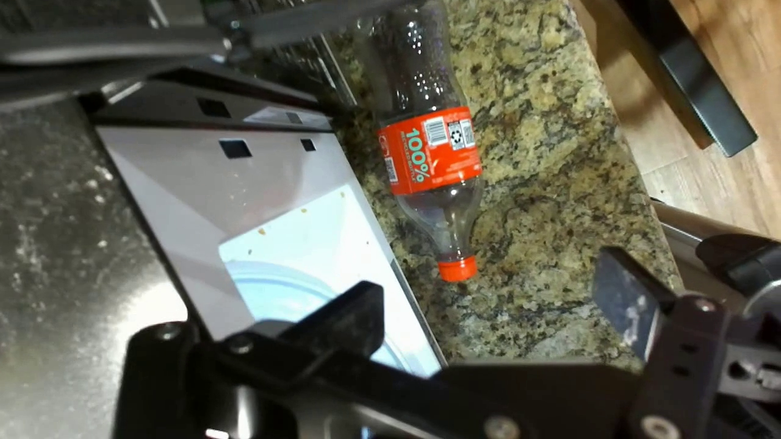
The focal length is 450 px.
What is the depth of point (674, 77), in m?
1.058
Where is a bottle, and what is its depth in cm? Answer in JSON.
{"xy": [403, 38], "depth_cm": 31.3}
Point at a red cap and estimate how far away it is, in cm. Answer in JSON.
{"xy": [459, 270], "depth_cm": 34.9}
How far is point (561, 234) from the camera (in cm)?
38.4
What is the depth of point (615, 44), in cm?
112.6
